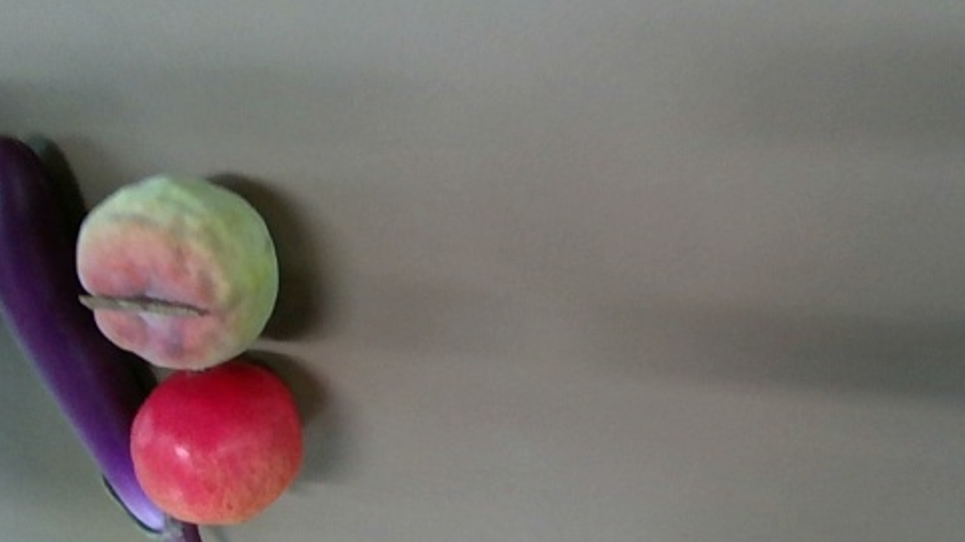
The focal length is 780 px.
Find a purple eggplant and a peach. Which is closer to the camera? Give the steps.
Purple eggplant: pixel (17, 205), depth ~ 35.3 cm
Peach: pixel (177, 257), depth ~ 30.3 cm
Depths: 30.3 < 35.3
Closer: peach
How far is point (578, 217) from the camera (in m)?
0.315
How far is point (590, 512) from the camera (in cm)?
38.1
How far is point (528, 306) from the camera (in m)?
0.339
